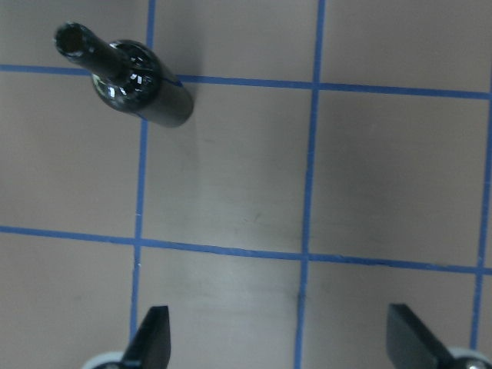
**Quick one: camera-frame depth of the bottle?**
32.7 cm

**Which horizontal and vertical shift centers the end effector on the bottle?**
12.0 cm left; 13.7 cm up

